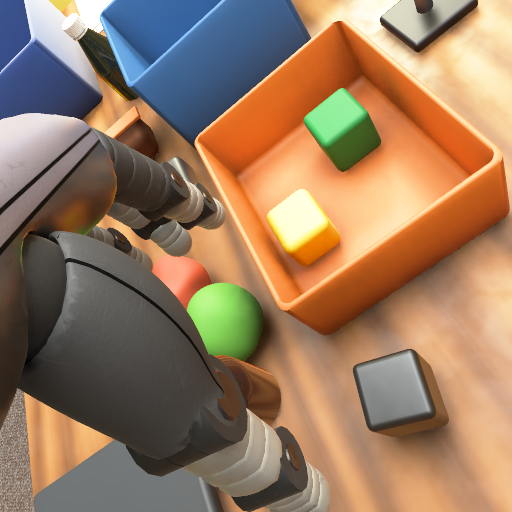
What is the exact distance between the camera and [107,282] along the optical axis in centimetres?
7.6

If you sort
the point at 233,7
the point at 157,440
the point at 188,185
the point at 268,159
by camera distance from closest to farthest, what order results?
the point at 157,440
the point at 188,185
the point at 233,7
the point at 268,159

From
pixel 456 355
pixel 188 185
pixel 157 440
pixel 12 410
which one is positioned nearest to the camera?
pixel 157 440

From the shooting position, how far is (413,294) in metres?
0.364

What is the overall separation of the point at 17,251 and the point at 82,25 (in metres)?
0.640

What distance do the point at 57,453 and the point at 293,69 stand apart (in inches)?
18.35

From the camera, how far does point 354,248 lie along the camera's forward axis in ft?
1.314

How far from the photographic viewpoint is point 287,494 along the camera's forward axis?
0.382ft

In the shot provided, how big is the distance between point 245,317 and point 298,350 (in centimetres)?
5.9

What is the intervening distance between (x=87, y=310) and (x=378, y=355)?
1.048 ft

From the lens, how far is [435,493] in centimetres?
30.5

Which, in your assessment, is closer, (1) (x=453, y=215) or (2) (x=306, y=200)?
(1) (x=453, y=215)

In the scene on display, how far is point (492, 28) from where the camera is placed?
0.422 m

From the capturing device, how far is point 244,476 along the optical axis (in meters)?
0.108

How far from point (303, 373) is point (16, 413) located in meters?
0.839

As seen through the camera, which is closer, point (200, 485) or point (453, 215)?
point (453, 215)

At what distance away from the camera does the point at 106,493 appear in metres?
0.417

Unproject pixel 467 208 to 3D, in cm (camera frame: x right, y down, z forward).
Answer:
(14.6, -3.3, 31.4)

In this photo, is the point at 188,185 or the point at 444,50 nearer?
the point at 188,185

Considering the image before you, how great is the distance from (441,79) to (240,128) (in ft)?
0.643

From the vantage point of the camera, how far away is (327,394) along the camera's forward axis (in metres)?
0.368

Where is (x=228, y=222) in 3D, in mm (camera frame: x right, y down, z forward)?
(-30, -36, 495)

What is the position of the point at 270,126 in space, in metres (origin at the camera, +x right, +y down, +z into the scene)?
(0.015, -0.134, 0.473)
